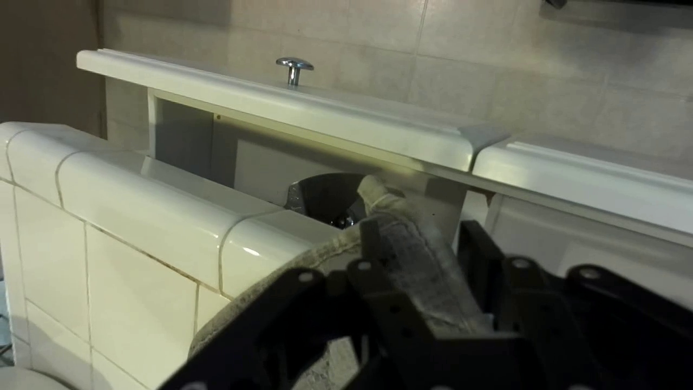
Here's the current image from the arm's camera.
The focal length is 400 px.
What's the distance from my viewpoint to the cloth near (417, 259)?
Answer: 156 millimeters
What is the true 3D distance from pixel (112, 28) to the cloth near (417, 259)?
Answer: 2172 millimeters
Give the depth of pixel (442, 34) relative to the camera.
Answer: 1061 millimeters
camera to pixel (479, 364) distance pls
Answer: 85 millimeters
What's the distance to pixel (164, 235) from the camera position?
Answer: 241 millimeters
